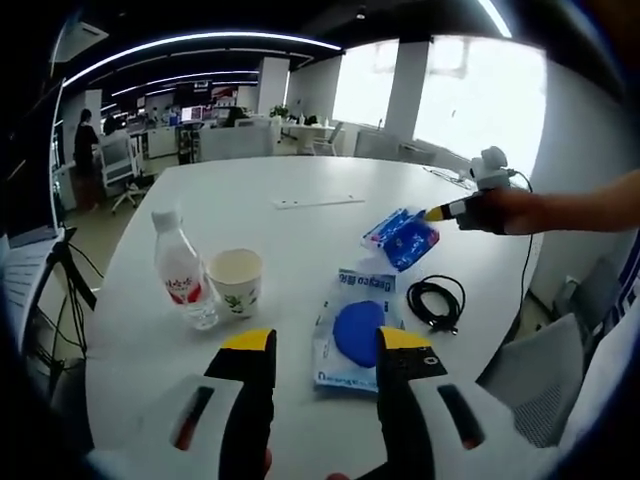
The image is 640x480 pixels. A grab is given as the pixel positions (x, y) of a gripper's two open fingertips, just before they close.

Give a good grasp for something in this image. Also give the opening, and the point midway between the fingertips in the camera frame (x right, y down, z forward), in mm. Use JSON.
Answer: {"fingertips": [[148, 245], [194, 230]], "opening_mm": 54, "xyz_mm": [-153, -1, 167]}

